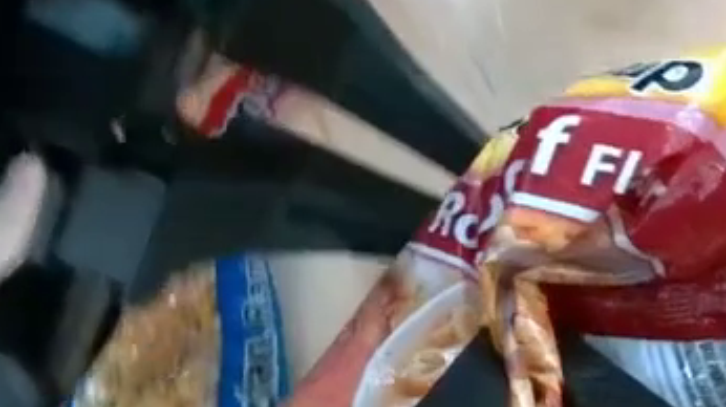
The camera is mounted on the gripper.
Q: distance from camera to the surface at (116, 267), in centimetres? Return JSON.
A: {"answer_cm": 13.2}
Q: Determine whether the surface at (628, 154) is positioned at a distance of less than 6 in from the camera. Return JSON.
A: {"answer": true}
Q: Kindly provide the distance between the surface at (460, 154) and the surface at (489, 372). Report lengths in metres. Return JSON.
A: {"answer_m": 0.061}
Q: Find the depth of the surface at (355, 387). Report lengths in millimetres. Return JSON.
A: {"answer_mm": 115}
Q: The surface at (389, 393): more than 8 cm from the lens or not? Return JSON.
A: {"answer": true}
